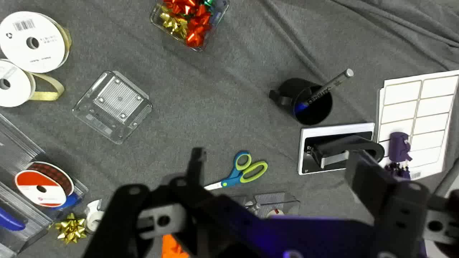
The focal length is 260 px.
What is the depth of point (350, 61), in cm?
61.5
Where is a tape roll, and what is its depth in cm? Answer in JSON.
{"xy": [36, 40], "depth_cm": 45.7}
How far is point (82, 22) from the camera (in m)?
0.481
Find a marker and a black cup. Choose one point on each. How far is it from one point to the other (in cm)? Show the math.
Marker: at (346, 74), depth ≈ 45.8 cm
Black cup: at (297, 89), depth ≈ 53.7 cm
Offset across the image ≈ 6.7 cm
Depth offset = 53.7 − 45.8 = 7.9 cm
Distance = √(offset across the image² + depth offset²) = √(6.7² + 7.9²) = 10.4 cm
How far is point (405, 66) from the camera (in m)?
0.648
